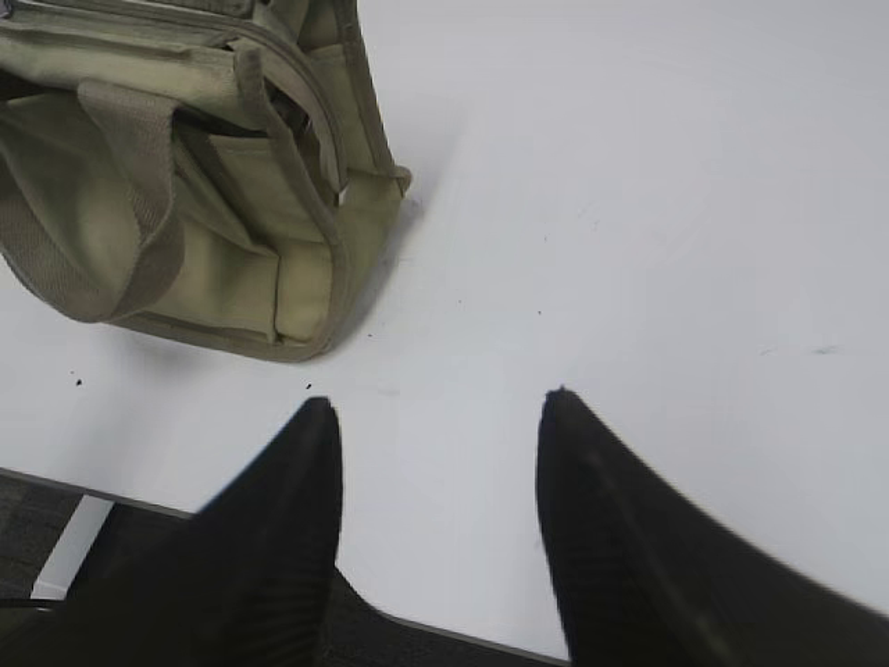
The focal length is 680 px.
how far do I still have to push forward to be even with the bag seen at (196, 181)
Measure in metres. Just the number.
0.204
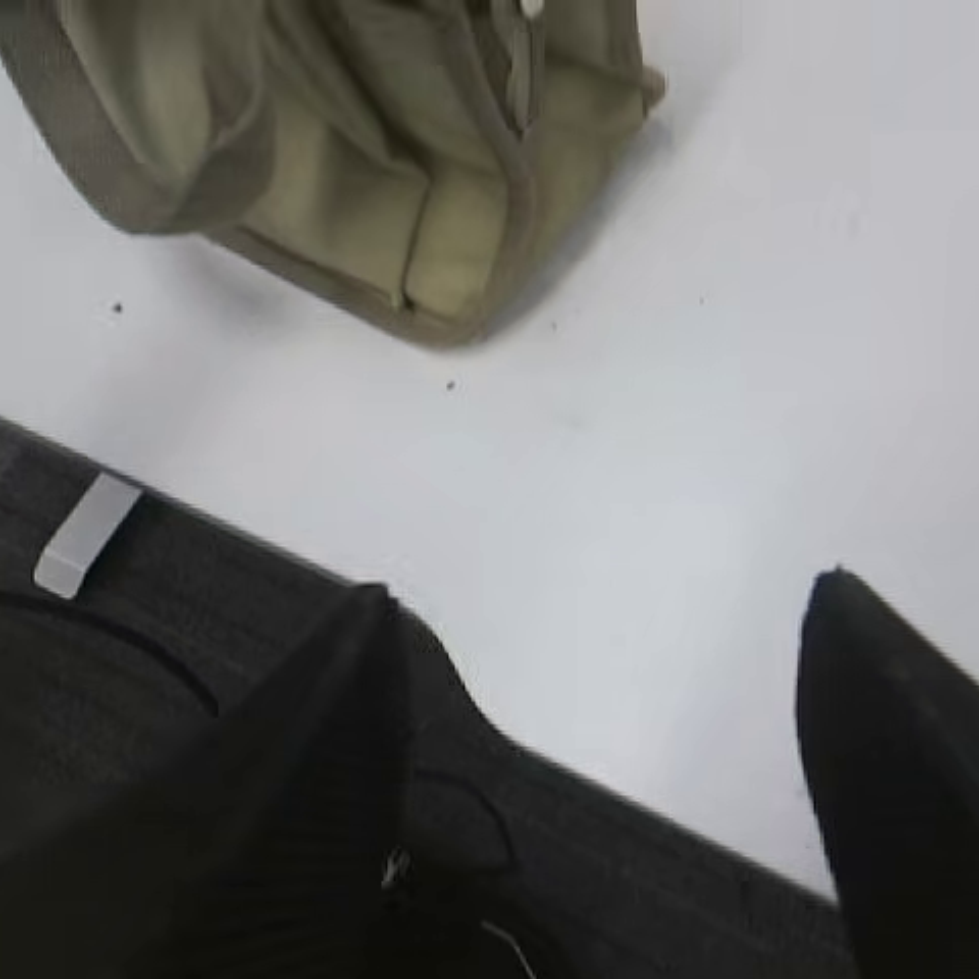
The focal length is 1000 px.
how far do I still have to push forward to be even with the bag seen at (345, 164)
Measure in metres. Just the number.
0.257
